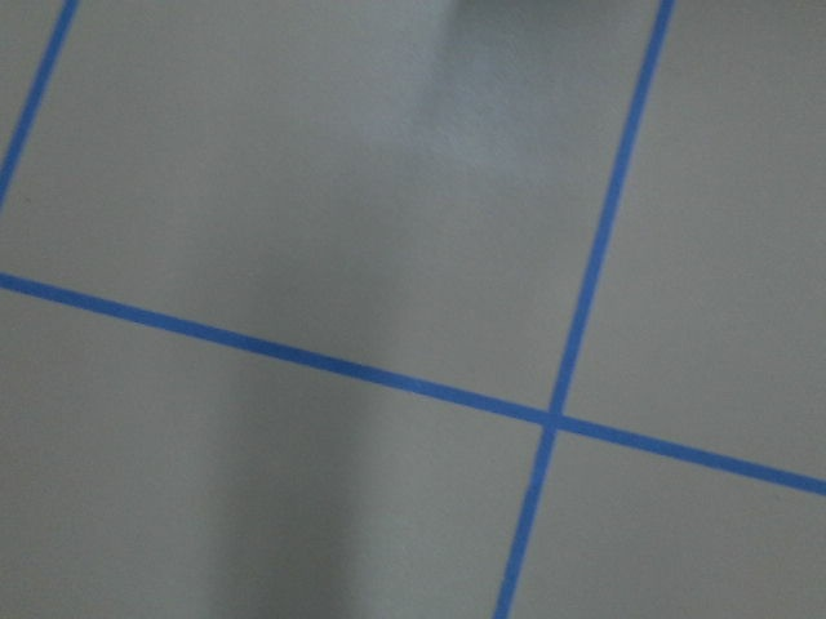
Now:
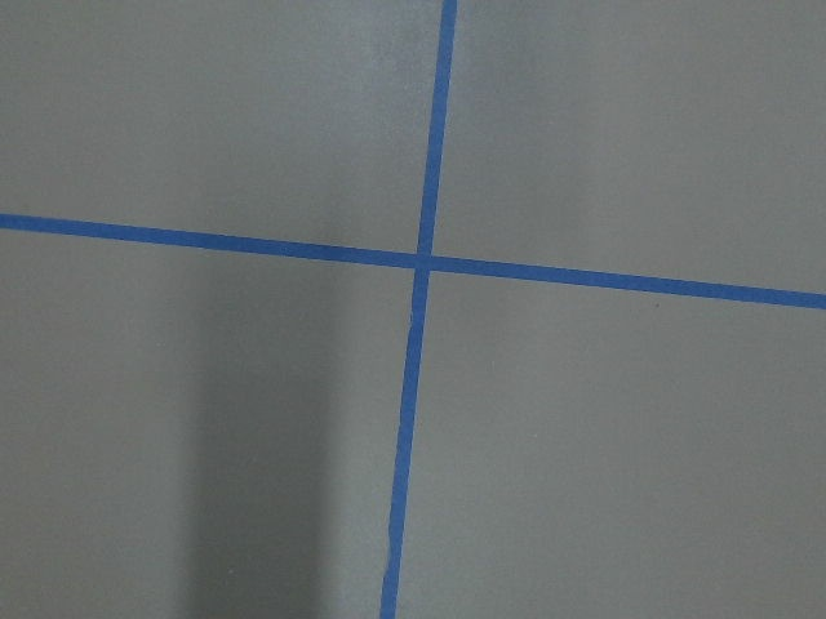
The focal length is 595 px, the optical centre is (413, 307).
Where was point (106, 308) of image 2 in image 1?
[172, 359]
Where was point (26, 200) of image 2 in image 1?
[104, 237]
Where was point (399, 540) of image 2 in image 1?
out of view
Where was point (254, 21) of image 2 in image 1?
[359, 86]
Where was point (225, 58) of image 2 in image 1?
[325, 120]
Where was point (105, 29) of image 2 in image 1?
[207, 73]
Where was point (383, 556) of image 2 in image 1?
out of view
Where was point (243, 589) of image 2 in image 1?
out of view
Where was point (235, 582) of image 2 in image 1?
out of view
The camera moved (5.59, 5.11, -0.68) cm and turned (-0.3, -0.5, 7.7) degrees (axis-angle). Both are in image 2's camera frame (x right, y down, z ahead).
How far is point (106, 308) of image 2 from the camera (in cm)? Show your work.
In image 1: (172, 359)
Lens distortion: small
Corrected for the turn = (172, 359) rotated by (0.3, 0.5, -7.7) degrees = (187, 387)
Disparity in x = 187 - 106 = 81 px
Pixels from centre = 187 - 413 = -226 px
Depth = (focal length * move right - pixels from centre * move ahead) / disparity = (595 * 5.59 - (-226) * (-0.68)) / 81 = (3326.05 - 153.68) / 81 = 3172.37 / 81 = 39.2 cm
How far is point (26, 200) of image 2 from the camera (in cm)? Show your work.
In image 1: (104, 237)
Lens distortion: small
Corrected for the turn = (104, 237) rotated by (0.3, 0.5, -7.7) degrees = (104, 276)
Disparity in x = 104 - 26 = 78 px
Pixels from centre = 104 - 413 = -309 px
Depth = (focal length * move right - pixels from centre * move ahead) / disparity = (595 * 5.59 - (-309) * (-0.68)) / 78 = (3326.05 - 210.12) / 78 = 3115.93 / 78 = 39.9 cm
